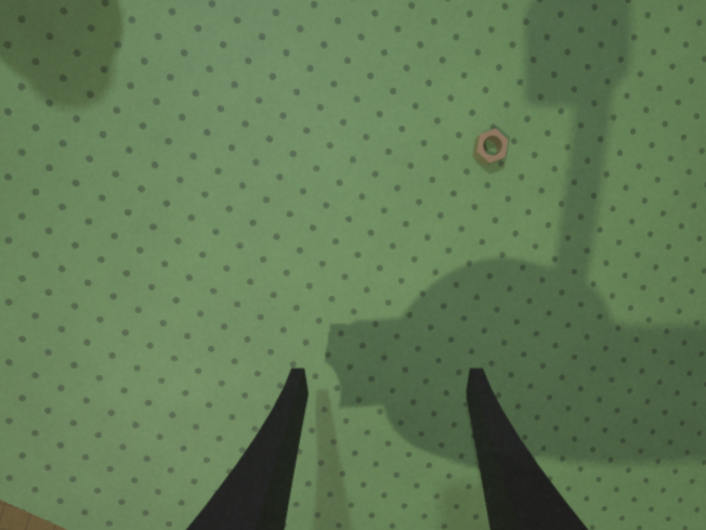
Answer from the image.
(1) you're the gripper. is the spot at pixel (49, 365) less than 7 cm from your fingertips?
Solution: No.
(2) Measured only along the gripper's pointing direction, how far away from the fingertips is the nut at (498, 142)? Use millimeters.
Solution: 72 mm along the approach axis.
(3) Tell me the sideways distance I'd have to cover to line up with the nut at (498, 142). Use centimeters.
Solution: Maybe 4.9 cm to the right.
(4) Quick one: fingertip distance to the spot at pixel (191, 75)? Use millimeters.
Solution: It's 149 mm.
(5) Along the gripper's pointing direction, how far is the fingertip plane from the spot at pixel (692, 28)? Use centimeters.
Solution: The spot at pixel (692, 28): 10.9 cm.
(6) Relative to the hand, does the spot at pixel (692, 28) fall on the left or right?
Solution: Right.
